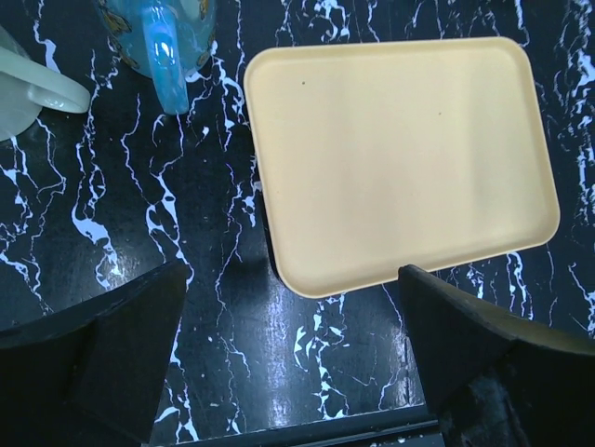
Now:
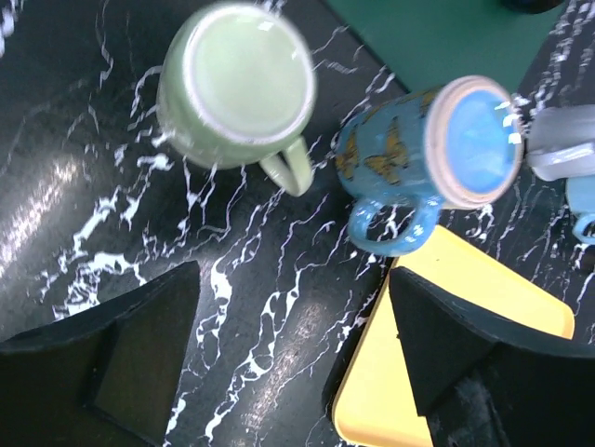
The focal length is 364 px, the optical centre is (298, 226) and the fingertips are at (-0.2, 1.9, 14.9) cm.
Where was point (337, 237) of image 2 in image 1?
[177, 124]
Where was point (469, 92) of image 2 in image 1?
out of view
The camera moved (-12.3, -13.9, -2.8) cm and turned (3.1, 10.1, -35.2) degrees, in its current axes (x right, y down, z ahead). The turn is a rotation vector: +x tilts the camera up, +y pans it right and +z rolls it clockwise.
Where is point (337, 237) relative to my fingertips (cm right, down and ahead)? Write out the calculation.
Match in image 1: (177, 124)
Lens distortion: small
Corrected for the turn = (177, 124) rotated by (-3.1, -10.1, 35.2) degrees = (189, 66)
Parallax in y = 66 - 237 = -171 px
Pixels from centre = 66 - 226 = -160 px
Depth = (focal length * move down - pixels from centre * move ahead) / parallax = (364 * (-13.9) - (-160) * (-2.8)) / (-171) = (-5059.6 - 448) / (-171) = -5507.6 / (-171) = 32.2 cm
Right of the camera = (x - centre x) * depth / focal length = (337 - 298) * 32.2 / 364 = 3.5 cm
Down from the camera = (y - centre y) * depth / focal length = (237 - 226) * 32.2 / 364 = 1.0 cm
From the fingertips = (right, down, depth) - fingertips = (3.5, 1.0, 32.2) - (-0.2, 1.9, 14.9) = (3.7, -0.9, 17.3) cm
Between the fingers? no
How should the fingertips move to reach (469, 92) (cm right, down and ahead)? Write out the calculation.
Match in image 1: out of view, so can't triangulate
Depth by eye: about 21.7 cm
Right of the camera: about 10.3 cm
Down from the camera: about -8.1 cm
From the fingertips = (right, down, depth) - fingertips = (10.3, -8.1, 21.7) - (-0.2, 1.9, 14.9) = (10.5, -10.0, 6.8) cm
Between the fingers? no
